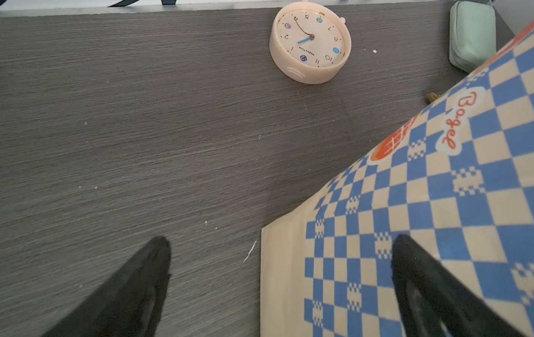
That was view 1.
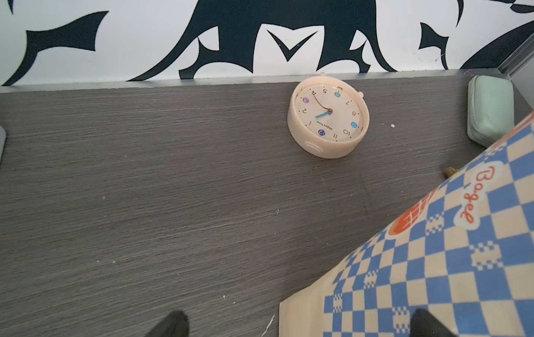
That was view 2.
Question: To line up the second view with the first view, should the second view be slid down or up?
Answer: up

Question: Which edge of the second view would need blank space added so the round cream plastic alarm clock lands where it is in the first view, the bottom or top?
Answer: bottom

